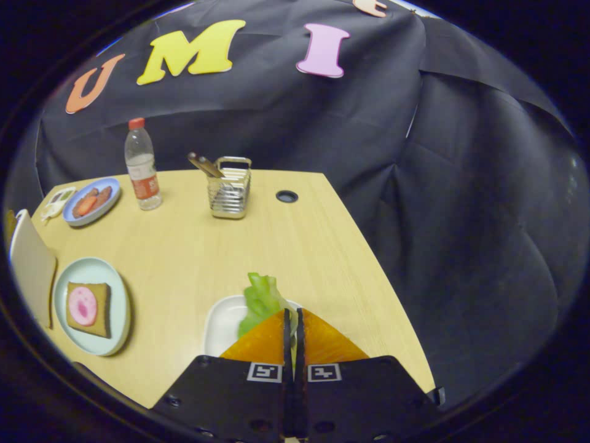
| pixel of the wooden table | (323, 246) |
| white tray (x, y) | (222, 326) |
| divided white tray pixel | Not in view |
